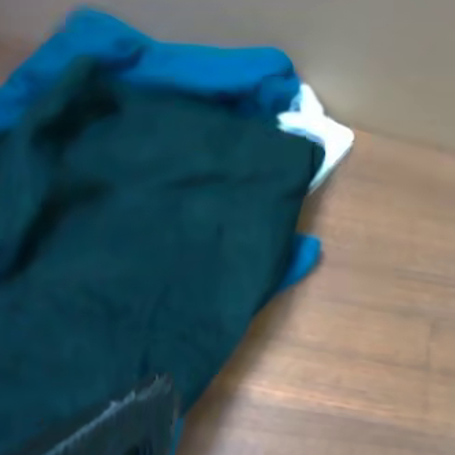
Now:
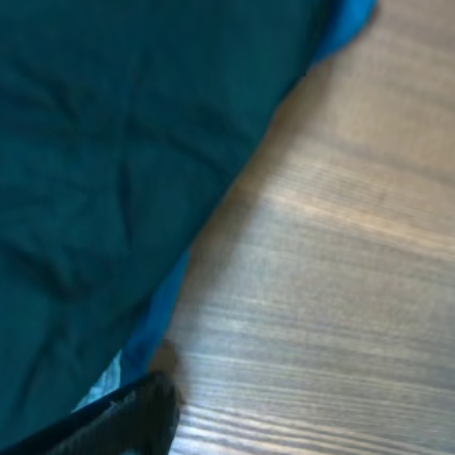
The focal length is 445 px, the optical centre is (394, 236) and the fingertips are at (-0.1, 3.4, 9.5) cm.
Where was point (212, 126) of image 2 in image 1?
[207, 326]
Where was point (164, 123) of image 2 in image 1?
[175, 326]
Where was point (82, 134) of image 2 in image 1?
[119, 333]
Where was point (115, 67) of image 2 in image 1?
[146, 293]
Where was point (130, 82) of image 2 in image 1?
[154, 302]
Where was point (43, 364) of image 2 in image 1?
out of view
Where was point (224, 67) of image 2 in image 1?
[218, 290]
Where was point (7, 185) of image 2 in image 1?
[63, 365]
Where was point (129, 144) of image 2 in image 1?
[150, 339]
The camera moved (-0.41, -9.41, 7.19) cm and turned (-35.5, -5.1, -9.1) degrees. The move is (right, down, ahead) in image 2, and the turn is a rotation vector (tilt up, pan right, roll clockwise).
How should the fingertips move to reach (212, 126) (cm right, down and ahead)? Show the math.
Match in image 1: (207, 326)
Lens distortion: small
With the camera's turn undone = (207, 326) rotated by (35.5, 5.1, 9.1) degrees = (249, 9)
Disparity in y = 9 − 126 = -117 px
Pixels from centre = 9 − 236 = -227 px
Depth = (focal length × move down − pixels from centre × move ahead) / disparity = (445 × (-9.41) − (-227) × 7.19) / (-117) = (-4187.45 − (-1632.13)) / (-117) = -2555.32 / (-117) = 21.8 cm
Right of the camera = (x − centre x) × depth / focal length = (212 − 394) × 21.8 / 445 = -8.9 cm
Down from the camera = (y − centre y) × depth / focal length = (126 − 236) × 21.8 / 445 = -5.4 cm
Offset = (right, down, depth) − fingertips = (-8.9, -5.4, 21.8) − (-0.1, 3.4, 9.5) = (-8.8, -8.8, 12.3) cm
Between the fingers? no
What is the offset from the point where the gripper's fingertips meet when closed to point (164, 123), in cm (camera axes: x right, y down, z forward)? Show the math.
Match in image 1: (175, 326)
Lens distortion: small
With the camera's turn undone = (175, 326) rotated by (35.5, 5.1, 9.1) degrees = (216, 4)
Disparity in y = 4 − 123 = -119 px
Pixels from centre = 4 − 236 = -232 px
Depth = (focal length × move down − pixels from centre × move ahead) / disparity = (445 × (-9.41) − (-232) × 7.19) / (-119) = (-4187.45 − (-1668.08)) / (-119) = -2519.37 / (-119) = 21.2 cm
Right of the camera = (x − centre x) × depth / focal length = (164 − 394) × 21.2 / 445 = -11.0 cm
Down from the camera = (y − centre y) × depth / focal length = (123 − 236) × 21.2 / 445 = -5.4 cm
Offset = (right, down, depth) − fingertips = (-11.0, -5.4, 21.2) − (-0.1, 3.4, 9.5) = (-10.9, -8.8, 11.7) cm
Between the fingers? no
